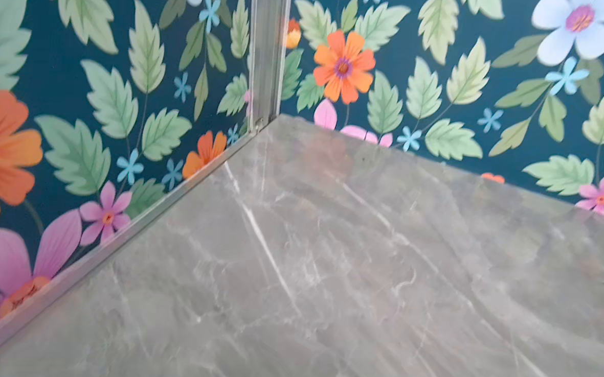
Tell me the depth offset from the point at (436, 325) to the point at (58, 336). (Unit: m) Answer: -0.042
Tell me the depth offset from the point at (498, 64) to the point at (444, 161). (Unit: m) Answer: 0.071
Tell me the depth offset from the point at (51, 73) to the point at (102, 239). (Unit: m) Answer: 0.073
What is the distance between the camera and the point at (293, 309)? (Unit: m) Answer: 0.246
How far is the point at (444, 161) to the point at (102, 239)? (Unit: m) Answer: 0.439
